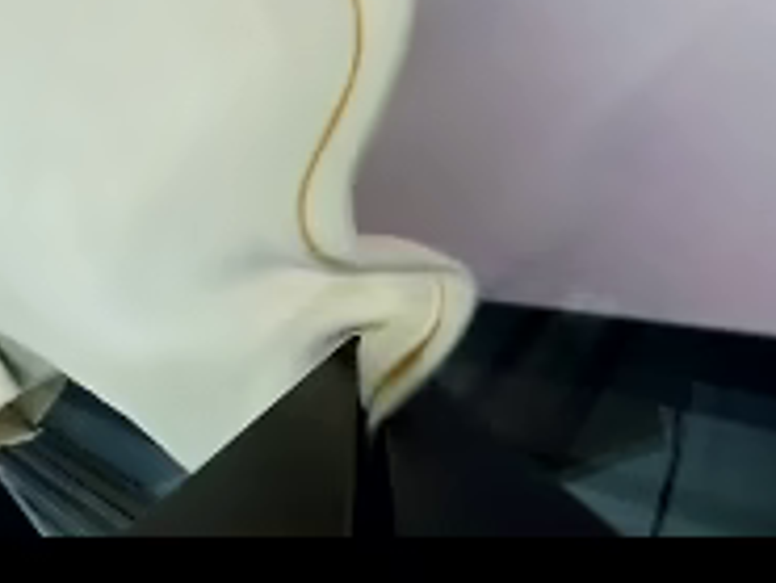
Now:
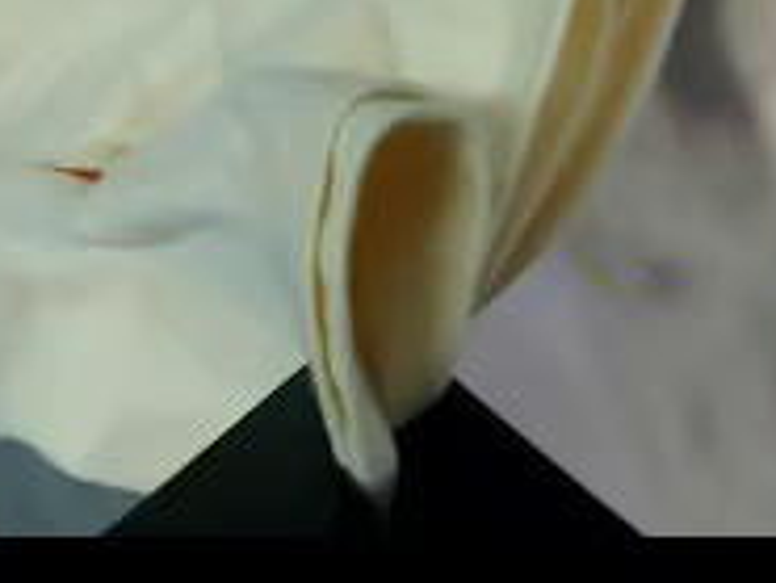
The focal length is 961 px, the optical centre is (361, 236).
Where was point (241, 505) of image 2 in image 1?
on the gripper
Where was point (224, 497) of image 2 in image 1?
on the gripper
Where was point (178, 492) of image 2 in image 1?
on the gripper
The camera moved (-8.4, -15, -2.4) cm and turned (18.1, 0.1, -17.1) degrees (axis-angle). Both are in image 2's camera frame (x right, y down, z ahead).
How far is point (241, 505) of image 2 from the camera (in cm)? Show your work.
In image 1: it moves with the camera, so can't triangulate
Estimated depth ≈ 12.9 cm
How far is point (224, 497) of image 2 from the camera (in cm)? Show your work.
In image 1: it moves with the camera, so can't triangulate
Estimated depth ≈ 13.0 cm
